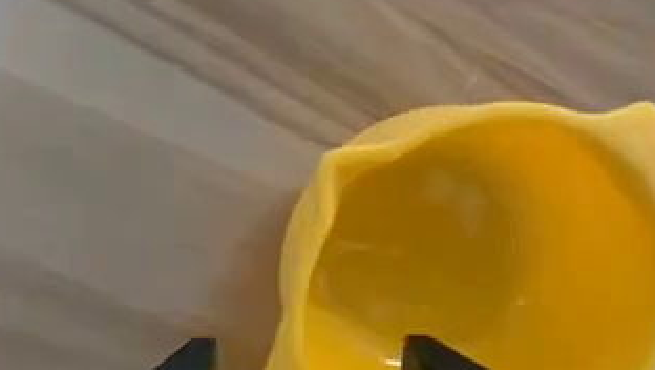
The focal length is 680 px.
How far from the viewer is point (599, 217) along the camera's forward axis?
133 mm

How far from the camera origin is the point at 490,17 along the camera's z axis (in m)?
0.153

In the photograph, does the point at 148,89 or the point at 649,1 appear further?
the point at 649,1

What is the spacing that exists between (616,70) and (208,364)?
11.8 centimetres

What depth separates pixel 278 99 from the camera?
0.146 metres

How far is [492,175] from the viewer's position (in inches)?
5.93

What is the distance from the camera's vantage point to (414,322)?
6.24 inches

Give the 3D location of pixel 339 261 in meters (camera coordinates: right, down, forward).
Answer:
(0.002, 0.017, 0.152)

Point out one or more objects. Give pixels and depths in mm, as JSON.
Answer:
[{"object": "yellow measuring cup", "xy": [494, 291], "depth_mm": 158}]

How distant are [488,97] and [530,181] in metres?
0.023

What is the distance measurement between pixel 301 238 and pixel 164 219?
4.1cm

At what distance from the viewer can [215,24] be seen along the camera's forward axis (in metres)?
0.140

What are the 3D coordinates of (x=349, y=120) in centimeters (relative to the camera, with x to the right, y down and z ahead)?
(0.4, -1.3, 15.0)

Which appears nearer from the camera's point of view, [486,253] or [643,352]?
[643,352]

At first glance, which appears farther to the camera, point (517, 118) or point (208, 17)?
point (208, 17)

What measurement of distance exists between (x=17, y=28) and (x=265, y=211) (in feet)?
0.206

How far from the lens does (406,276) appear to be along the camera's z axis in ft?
0.512

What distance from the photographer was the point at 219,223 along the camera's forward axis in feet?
0.486
